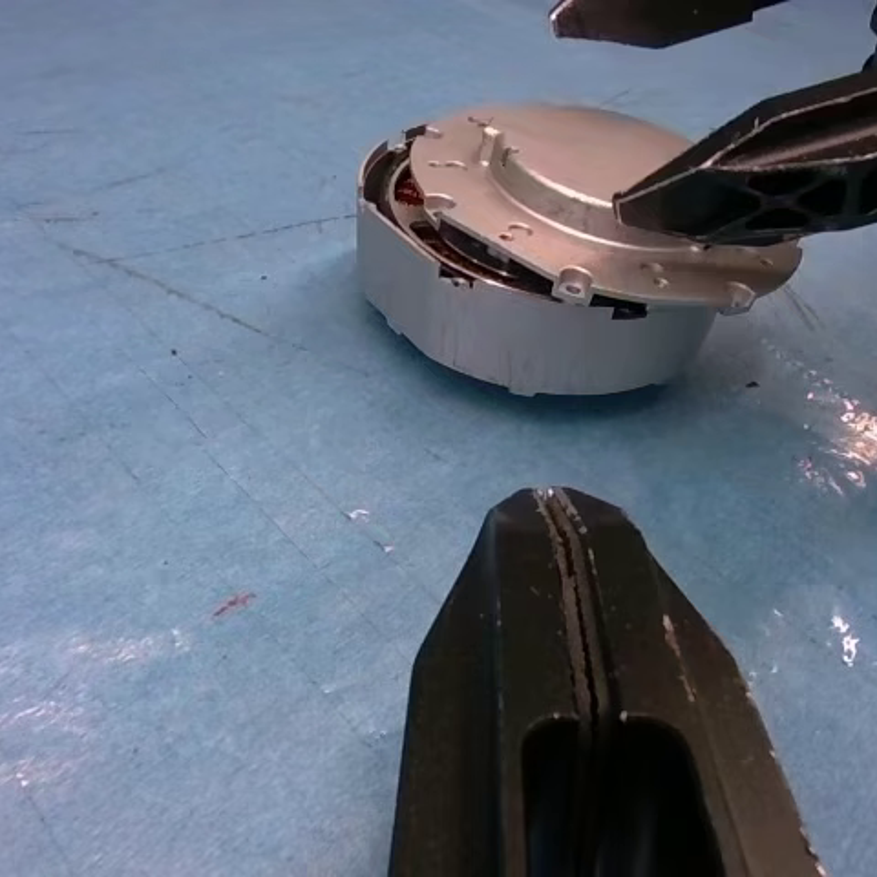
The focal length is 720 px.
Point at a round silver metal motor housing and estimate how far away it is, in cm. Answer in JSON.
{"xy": [496, 256], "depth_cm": 15.2}
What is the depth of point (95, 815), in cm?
10.0
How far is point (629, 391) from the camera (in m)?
0.183
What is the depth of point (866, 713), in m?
0.127
